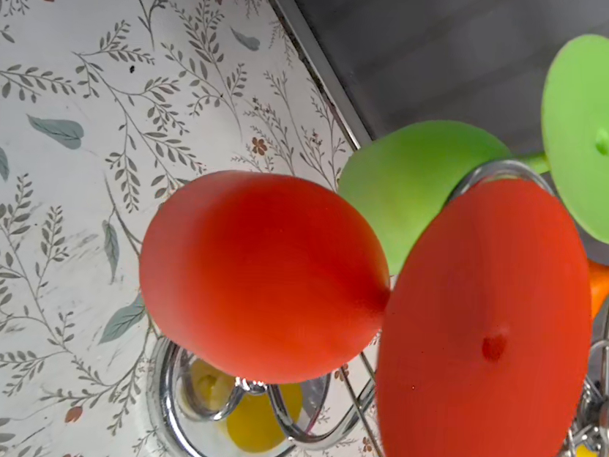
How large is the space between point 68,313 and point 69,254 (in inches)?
1.45

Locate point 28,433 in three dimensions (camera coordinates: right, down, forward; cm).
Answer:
(-16.1, 11.8, 37.4)

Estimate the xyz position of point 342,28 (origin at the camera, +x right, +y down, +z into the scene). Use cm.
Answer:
(4.3, -19.3, 51.4)

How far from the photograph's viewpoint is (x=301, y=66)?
0.510 m

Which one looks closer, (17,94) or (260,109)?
(17,94)

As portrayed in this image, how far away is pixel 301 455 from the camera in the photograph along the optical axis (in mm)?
460

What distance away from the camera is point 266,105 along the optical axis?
0.485 m

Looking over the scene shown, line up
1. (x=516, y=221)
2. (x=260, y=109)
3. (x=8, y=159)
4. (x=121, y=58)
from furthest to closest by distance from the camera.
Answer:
(x=260, y=109)
(x=121, y=58)
(x=8, y=159)
(x=516, y=221)

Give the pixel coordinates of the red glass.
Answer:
(262, 277)

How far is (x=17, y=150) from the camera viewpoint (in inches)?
15.31

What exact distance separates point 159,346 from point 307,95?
0.249 m

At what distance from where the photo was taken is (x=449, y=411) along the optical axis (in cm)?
10.1

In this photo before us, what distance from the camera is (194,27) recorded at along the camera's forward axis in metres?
0.458

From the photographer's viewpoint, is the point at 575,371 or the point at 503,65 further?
the point at 503,65

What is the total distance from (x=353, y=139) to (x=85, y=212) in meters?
0.249

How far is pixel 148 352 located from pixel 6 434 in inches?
3.33

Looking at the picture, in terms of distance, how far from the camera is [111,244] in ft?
1.341

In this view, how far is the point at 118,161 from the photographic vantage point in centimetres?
41.7
